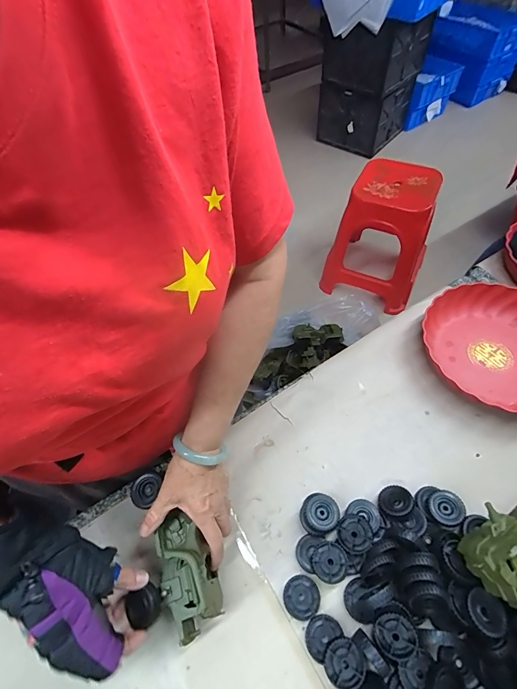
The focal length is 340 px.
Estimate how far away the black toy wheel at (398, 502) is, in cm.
45.6
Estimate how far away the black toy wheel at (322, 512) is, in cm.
44.4
